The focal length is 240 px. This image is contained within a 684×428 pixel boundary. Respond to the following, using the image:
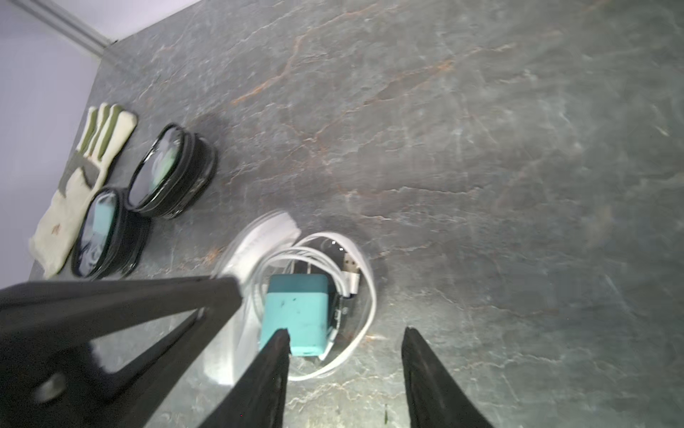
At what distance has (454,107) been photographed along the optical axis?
0.185 meters

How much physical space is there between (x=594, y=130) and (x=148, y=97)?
52.4 centimetres

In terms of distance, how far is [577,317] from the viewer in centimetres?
13.3

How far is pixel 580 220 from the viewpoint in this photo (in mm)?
141

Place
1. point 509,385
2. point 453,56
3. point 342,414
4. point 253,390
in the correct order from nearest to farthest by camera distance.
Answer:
point 253,390 → point 509,385 → point 342,414 → point 453,56

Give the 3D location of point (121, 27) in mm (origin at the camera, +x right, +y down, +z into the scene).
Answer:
(-446, -335, 477)

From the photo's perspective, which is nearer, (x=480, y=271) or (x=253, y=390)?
(x=253, y=390)

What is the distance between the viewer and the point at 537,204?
0.496ft

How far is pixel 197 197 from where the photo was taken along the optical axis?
0.276 metres

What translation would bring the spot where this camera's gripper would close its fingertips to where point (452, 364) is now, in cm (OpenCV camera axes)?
(6.8, 4.1, 5.4)

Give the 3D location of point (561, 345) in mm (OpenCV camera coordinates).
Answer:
(121, 71, 133)

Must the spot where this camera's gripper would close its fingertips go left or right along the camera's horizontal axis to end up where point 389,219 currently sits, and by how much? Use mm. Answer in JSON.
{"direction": "right", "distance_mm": 35}

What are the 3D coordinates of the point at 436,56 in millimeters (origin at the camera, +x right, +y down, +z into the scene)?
(78, -118, 201)

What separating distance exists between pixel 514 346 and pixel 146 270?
36.3 centimetres

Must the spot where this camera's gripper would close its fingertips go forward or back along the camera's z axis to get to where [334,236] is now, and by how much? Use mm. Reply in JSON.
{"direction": "forward", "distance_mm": 93}

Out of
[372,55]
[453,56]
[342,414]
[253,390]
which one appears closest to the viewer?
[253,390]

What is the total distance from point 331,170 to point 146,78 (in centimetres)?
39.4

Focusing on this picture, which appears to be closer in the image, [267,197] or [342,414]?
[342,414]

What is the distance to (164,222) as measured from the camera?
0.290m

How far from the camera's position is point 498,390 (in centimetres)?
13.9

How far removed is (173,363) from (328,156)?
0.171 meters

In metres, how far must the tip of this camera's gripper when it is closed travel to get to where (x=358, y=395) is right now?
0.101

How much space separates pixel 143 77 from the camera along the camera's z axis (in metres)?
0.395

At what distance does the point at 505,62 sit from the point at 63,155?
2.316 ft

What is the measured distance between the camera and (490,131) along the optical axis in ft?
0.564

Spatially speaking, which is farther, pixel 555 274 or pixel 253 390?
pixel 555 274

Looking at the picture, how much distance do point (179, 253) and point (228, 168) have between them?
4.13 inches
